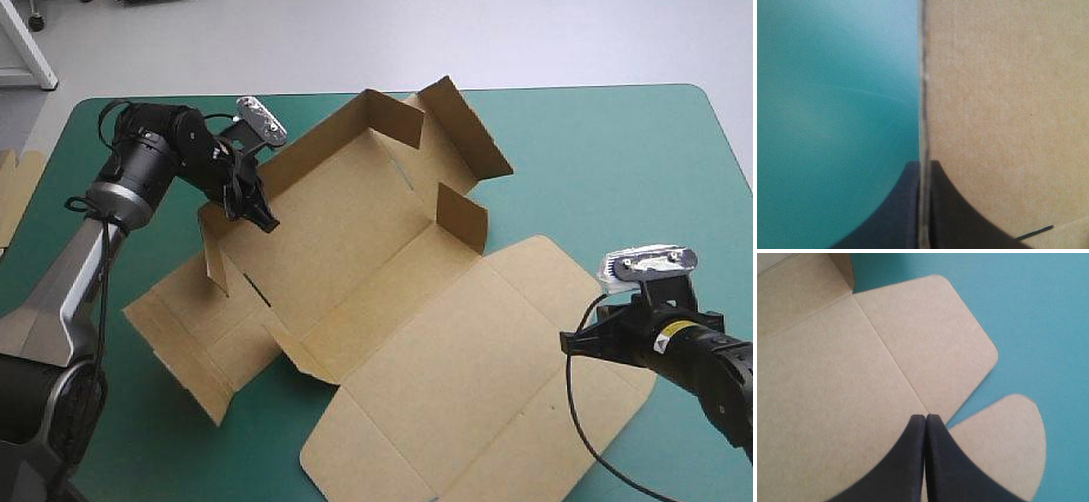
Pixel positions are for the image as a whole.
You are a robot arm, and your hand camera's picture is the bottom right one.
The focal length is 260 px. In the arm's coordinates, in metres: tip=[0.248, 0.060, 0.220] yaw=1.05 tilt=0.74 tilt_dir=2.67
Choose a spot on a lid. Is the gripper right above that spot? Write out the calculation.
Lid: at (835, 382)
Where the gripper would land: (928, 449)
Gap right in the image ~ -0.097 m
Gap up in the image ~ 0.062 m
Image right, in the arm's axes = (cos(yaw), sin(yaw)) = (cos(1.05), sin(1.05)) = (0.498, 0.867)
Image up, in the arm's axes = (-sin(yaw), cos(yaw)) = (-0.867, 0.498)
Move = gap right * image right + gap up * image up = -0.097 * (0.498, 0.867) + 0.062 * (-0.867, 0.498) = (-0.102, -0.053) m
Goal = tip + move = (0.248, 0.060) + (-0.102, -0.053) = (0.146, 0.007) m
Length of the move = sqrt((-0.102)**2 + (-0.053)**2) = 0.115 m
Lined up (within 0.02 m)? 0.115 >= 0.02, so no
